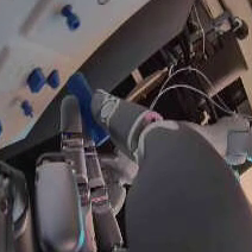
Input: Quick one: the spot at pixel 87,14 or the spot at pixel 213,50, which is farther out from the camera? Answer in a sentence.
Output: Comparing the spot at pixel 87,14 and the spot at pixel 213,50, the more distant object is the spot at pixel 213,50.
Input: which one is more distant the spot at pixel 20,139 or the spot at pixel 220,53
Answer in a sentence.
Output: Depth comparison of the spot at pixel 20,139 and the spot at pixel 220,53: the farther is the spot at pixel 220,53.
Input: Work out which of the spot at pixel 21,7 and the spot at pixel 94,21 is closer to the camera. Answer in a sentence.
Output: The spot at pixel 21,7 and the spot at pixel 94,21 differ in depth, and the closer of them is the spot at pixel 21,7.
